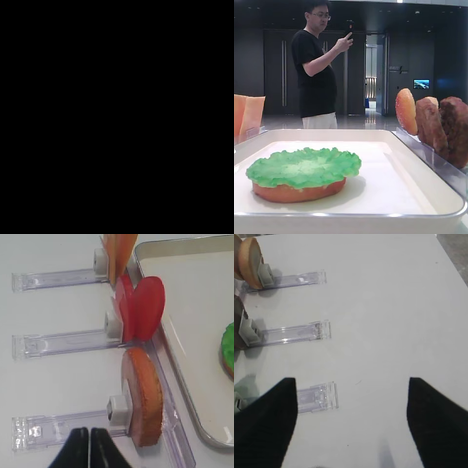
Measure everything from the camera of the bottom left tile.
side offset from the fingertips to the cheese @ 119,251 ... right by 48 mm
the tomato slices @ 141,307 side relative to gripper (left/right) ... right
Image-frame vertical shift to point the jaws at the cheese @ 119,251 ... up
